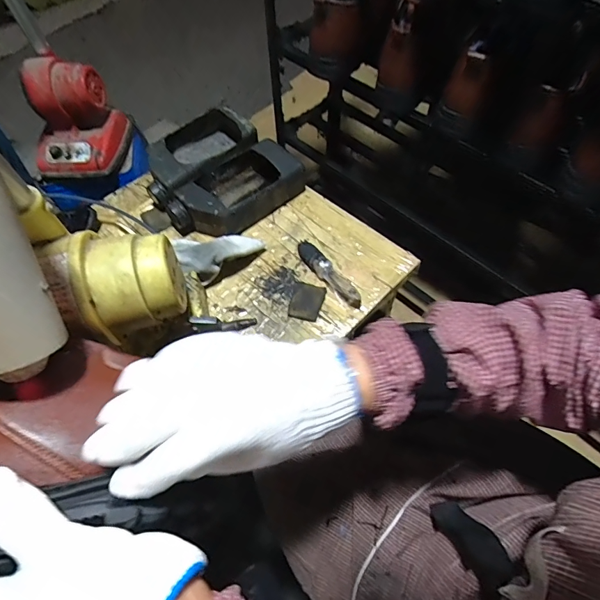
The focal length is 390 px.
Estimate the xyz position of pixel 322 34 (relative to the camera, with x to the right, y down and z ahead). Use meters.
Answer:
(0.043, -0.496, 0.724)

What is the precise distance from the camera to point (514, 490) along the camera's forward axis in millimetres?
405

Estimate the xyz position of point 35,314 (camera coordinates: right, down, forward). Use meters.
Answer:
(-0.173, 0.010, 0.255)

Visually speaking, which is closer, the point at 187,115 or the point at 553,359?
the point at 553,359

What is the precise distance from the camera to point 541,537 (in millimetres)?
250

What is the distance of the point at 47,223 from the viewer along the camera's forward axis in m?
0.376

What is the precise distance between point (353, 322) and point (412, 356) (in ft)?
0.943

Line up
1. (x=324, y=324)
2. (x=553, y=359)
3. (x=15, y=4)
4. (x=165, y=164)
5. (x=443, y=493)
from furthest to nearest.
(x=15, y=4) → (x=165, y=164) → (x=324, y=324) → (x=443, y=493) → (x=553, y=359)

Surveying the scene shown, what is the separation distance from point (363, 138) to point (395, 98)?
0.497 metres

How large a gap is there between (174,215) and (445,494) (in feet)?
1.808

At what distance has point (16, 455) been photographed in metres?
0.254

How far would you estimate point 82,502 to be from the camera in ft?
0.833

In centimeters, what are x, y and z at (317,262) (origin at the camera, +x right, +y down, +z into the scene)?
(2.8, -5.9, 60.3)

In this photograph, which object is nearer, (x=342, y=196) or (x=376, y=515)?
(x=376, y=515)

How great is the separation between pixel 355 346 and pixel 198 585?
0.613 ft

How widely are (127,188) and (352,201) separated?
739 mm

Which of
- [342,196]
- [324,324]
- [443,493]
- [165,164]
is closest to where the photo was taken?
[443,493]

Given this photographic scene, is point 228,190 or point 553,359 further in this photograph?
point 228,190

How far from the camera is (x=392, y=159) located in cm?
116.0

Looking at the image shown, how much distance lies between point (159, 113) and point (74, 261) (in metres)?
1.813

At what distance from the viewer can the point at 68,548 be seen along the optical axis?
23.2 cm

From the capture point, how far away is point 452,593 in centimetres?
32.2

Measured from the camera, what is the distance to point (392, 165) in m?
1.183
